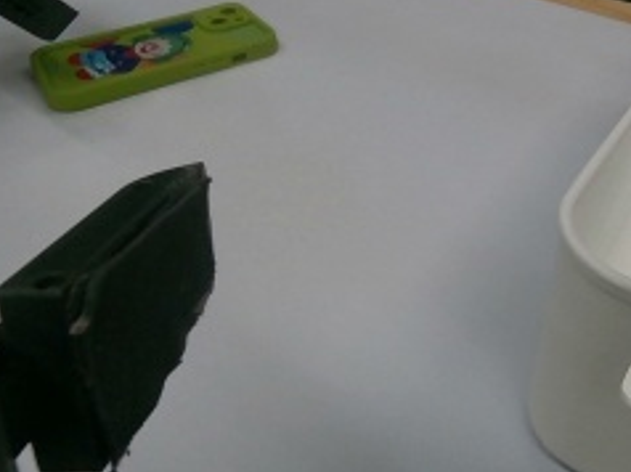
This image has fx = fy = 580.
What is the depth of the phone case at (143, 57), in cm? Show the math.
Real size: about 14.8 cm
Opposite edges: (39, 83), (265, 27)
Size in pixels = sqrt((265 - 39)^2 + (83 - 27)^2) = 233 px
Depth = focal length * real size / size in pixels = 580 * 14.8 / 233 = 36.8 cm
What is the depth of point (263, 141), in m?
0.33
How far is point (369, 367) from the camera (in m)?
0.21
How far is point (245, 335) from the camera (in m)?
0.23
